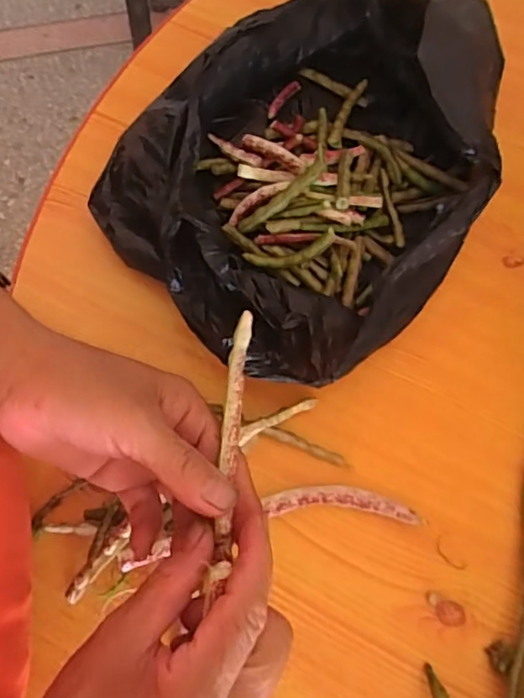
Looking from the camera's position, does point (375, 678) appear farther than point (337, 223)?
No

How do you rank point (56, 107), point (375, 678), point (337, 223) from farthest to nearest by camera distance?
point (56, 107) → point (337, 223) → point (375, 678)

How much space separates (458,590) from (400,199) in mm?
259

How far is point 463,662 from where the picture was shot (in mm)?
360

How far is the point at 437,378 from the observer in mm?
407

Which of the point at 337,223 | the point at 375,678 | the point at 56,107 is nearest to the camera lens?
the point at 375,678

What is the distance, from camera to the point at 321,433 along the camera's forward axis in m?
0.387

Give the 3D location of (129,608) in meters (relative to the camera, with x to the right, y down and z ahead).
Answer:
(-0.054, 0.101, 0.242)

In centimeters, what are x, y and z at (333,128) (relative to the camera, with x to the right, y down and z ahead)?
(5.5, -17.1, 42.9)

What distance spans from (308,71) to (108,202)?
0.209 m

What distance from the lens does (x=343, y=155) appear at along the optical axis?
411 millimetres

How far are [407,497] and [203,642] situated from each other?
0.634ft

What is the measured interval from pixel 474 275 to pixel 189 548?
0.941 feet

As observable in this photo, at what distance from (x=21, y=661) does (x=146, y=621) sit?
0.312 feet

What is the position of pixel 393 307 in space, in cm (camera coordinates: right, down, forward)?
(8.4, -3.0, 38.2)

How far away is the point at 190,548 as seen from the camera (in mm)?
254

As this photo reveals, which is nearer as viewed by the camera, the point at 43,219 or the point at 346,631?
the point at 346,631

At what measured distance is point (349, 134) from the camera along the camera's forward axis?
44.1 cm

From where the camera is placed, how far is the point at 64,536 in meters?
0.354

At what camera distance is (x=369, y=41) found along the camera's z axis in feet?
1.537

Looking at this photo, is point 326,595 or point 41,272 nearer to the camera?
point 326,595

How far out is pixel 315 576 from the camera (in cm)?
36.4

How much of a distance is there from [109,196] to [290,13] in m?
0.207
